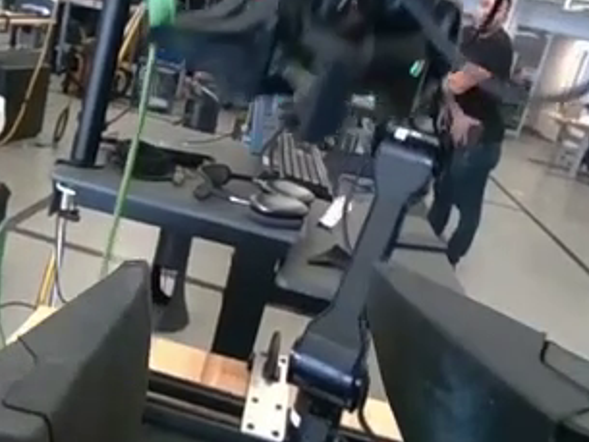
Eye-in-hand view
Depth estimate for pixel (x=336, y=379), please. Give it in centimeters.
70.9 centimeters
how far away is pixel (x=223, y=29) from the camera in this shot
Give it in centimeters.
39.3 centimeters
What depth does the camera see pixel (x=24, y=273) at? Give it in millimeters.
2604 millimeters
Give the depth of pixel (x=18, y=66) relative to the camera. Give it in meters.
3.972 meters
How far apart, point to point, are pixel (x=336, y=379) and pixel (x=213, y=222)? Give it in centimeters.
41.8 centimeters
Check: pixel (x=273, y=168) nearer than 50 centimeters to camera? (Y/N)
N
